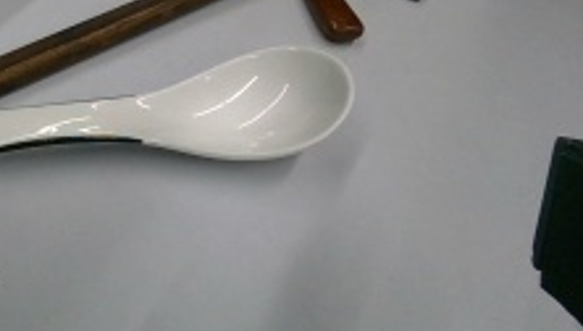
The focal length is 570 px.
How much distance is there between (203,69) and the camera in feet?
0.668

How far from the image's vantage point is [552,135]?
0.227 m

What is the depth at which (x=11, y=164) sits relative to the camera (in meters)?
0.162

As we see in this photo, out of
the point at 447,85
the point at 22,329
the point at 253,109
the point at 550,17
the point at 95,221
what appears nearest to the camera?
the point at 22,329

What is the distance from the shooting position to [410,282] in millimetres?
174

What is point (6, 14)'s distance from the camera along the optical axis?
19.6 centimetres

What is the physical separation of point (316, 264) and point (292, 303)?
0.015 m

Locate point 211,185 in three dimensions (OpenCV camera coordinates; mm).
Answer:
(-25, 6, 176)

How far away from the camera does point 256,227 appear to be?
0.563 ft

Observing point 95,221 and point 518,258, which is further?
point 518,258

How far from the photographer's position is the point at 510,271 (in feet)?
0.609

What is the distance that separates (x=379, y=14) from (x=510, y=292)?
0.125 metres

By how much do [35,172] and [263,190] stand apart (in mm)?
70

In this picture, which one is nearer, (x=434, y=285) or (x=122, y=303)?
(x=122, y=303)

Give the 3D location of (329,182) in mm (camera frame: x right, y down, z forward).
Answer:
(11, 5, 188)

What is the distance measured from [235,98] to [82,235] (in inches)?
2.52

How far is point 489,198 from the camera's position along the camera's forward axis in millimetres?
201
